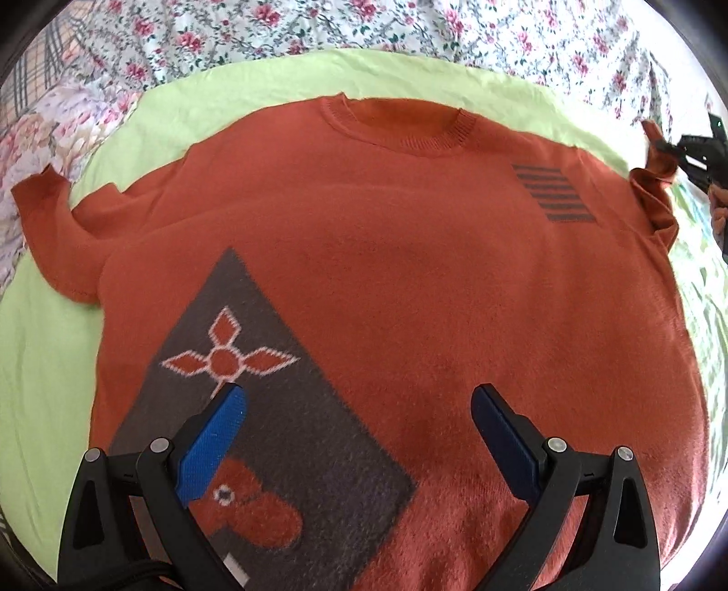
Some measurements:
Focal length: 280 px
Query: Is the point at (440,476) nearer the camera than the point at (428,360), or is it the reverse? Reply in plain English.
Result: The point at (440,476) is nearer.
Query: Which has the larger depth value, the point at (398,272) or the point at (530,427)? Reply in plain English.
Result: The point at (398,272) is more distant.
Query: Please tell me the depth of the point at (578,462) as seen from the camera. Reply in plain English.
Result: Looks like 2.1 inches.
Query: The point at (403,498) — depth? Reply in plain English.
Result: Maybe 4.2 inches.
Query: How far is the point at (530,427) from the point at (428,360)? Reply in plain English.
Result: 2.9 inches
